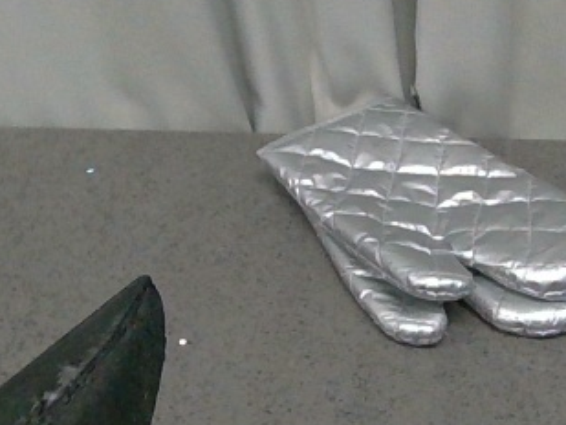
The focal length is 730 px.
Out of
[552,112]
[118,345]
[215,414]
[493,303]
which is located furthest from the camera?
[552,112]

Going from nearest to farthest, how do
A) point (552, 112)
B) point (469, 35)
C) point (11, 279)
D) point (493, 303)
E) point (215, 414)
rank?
point (215, 414) < point (493, 303) < point (11, 279) < point (469, 35) < point (552, 112)

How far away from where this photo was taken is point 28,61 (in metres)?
0.690

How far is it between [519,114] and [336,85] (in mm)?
172

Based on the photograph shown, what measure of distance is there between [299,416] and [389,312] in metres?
0.089

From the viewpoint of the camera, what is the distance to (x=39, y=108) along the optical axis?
720 millimetres

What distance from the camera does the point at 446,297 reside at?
445 mm

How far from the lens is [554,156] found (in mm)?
637

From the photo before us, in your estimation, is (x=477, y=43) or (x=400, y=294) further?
(x=477, y=43)

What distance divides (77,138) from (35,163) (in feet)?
0.163

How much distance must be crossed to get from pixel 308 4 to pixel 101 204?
238mm

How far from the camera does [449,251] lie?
0.487 metres

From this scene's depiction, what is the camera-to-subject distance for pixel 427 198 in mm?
548

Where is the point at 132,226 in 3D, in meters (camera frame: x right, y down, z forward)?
(-0.114, 0.010, 0.592)

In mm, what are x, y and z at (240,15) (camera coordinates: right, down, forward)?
(-36, -172, 640)

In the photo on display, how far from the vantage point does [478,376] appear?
44.4 centimetres

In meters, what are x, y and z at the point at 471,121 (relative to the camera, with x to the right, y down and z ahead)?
(0.174, -0.083, 0.656)

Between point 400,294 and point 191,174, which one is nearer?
point 400,294

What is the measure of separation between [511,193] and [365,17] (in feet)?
0.651

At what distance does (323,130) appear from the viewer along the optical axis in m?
0.623

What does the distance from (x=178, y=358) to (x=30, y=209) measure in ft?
0.708

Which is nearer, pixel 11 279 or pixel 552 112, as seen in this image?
pixel 11 279

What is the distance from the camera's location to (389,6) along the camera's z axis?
60.0 cm
